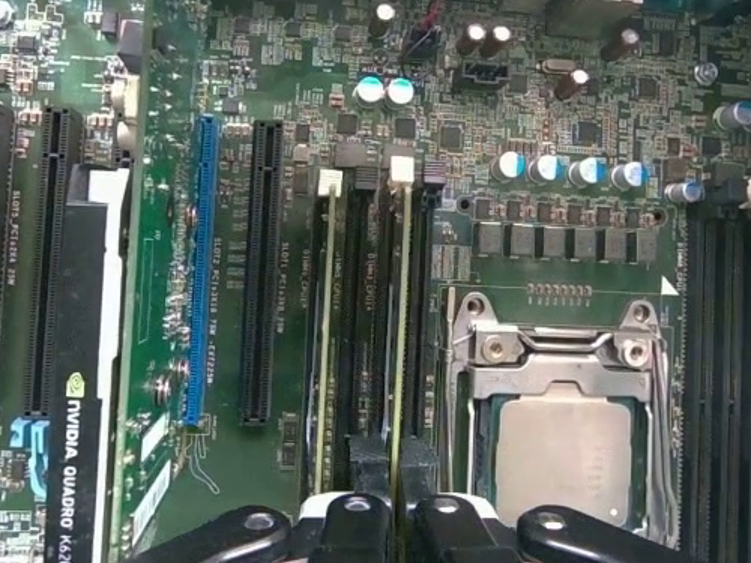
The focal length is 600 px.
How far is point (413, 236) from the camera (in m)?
0.18
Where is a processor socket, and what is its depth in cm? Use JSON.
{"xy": [565, 439], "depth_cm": 18.4}
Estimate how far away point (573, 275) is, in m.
0.19
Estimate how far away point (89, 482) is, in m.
0.11
